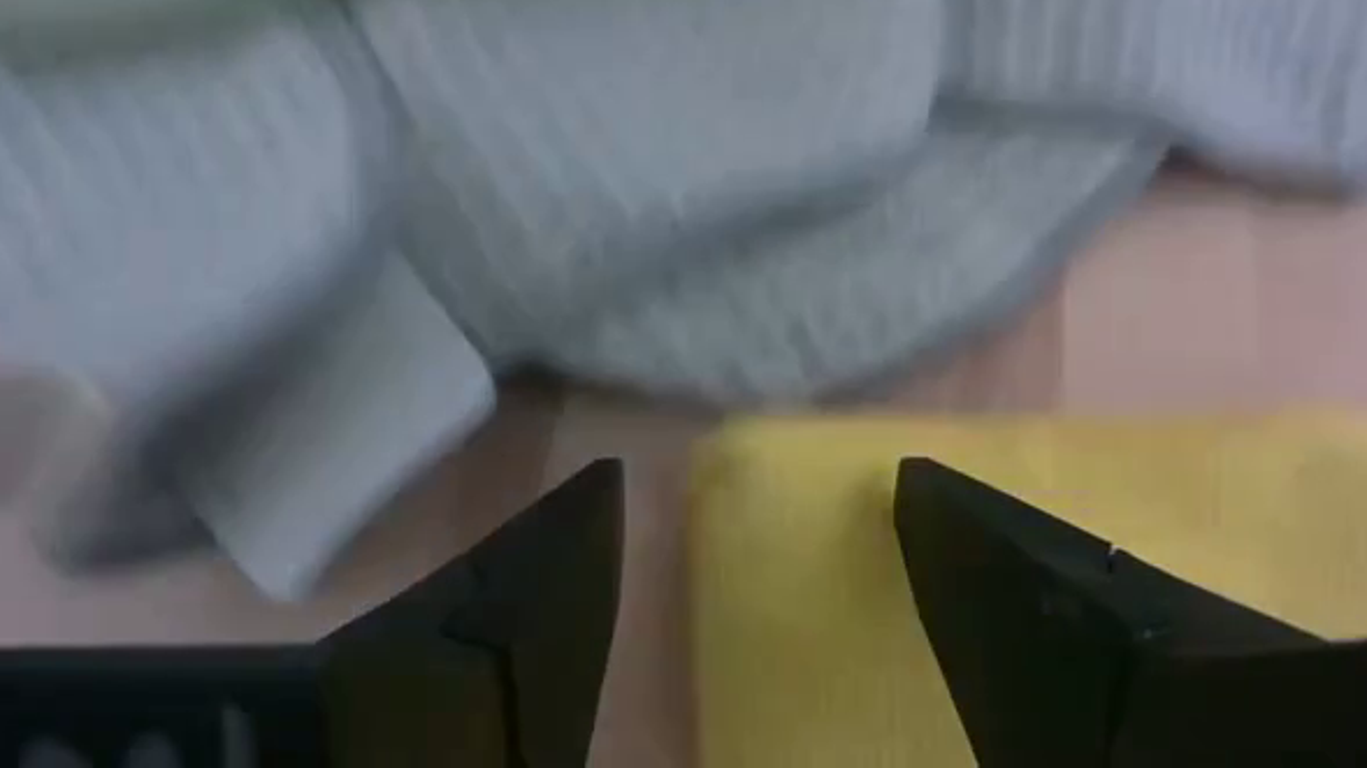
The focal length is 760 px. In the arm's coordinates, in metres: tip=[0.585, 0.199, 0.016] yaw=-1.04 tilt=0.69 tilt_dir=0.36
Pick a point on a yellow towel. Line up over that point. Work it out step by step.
Yellow towel: at (1273, 504)
Going straight down, the gripper lands at: (748, 490)
Gap right in the picture ≈ 0.085 m
Gap up in the picture ≈ -0.001 m
Picture right, in the arm's axes = (cos(yaw), sin(yaw)) = (cos(-1.04), sin(-1.04)) = (0.506, -0.862)
Picture up, in the arm's axes = (-sin(yaw), cos(yaw)) = (0.862, 0.506)
Move = gap right × picture right + gap up × picture up = 0.085 × (0.506, -0.862) + (-0.001) × (0.862, 0.506) = (0.042, -0.074) m
New position = tip + move = (0.585, 0.199) + (0.042, -0.074) = (0.627, 0.125) m
Distance to move = √(0.042² + (-0.074)²) = 0.085 m
Lined up to begin with (within 0.02 m)? 0.085 ≥ 0.02, so no
